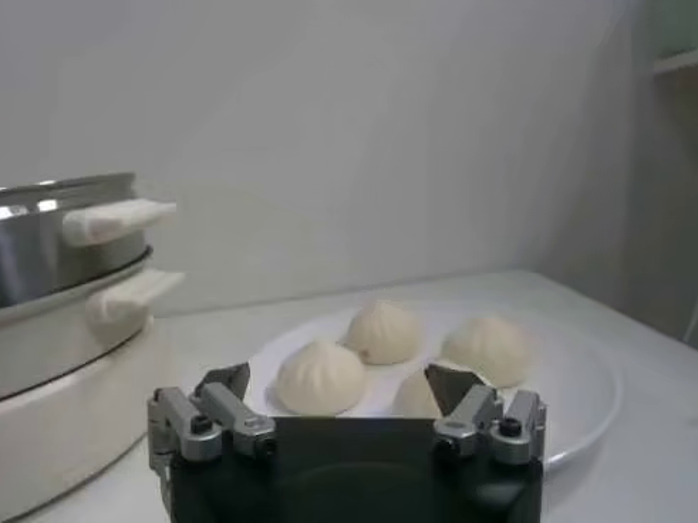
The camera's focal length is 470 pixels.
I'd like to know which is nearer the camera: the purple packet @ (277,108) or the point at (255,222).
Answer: No purple packet in view
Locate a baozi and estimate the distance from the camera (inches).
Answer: (320,377), 15.4 inches
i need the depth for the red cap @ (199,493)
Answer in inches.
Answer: No red cap in this image
